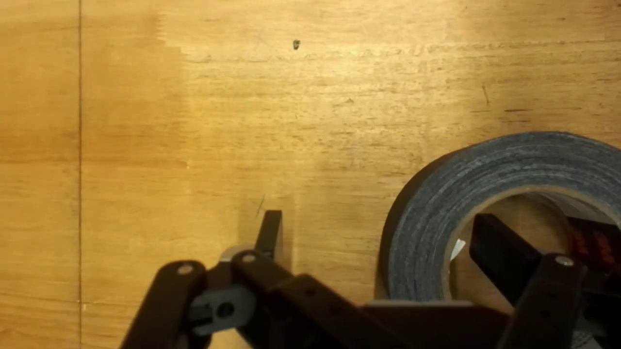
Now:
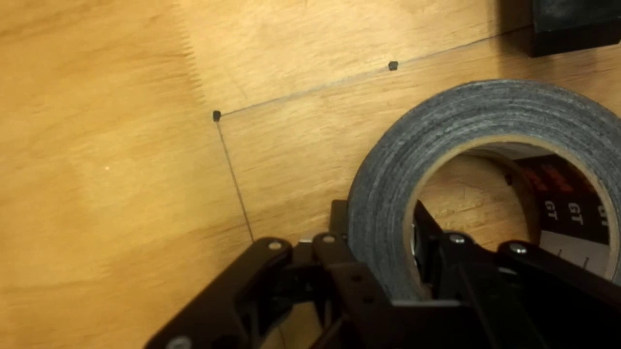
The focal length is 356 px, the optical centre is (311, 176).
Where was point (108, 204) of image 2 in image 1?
out of view
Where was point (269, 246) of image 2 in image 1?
on the gripper
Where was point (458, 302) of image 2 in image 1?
on the gripper
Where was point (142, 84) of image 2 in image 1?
out of view
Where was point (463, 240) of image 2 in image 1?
on the gripper
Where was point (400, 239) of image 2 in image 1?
moved
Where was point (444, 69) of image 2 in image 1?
out of view
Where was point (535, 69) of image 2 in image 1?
out of view
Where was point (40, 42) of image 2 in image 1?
out of view
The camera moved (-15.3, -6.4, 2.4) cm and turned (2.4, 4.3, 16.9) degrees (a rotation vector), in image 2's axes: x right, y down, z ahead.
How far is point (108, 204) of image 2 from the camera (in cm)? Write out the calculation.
Match in image 1: out of view, so can't triangulate
Estimated depth ≈ 20.2 cm
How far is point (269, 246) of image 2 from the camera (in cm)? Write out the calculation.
Match in image 1: it moves with the camera, so can't triangulate
Estimated depth ≈ 11.8 cm
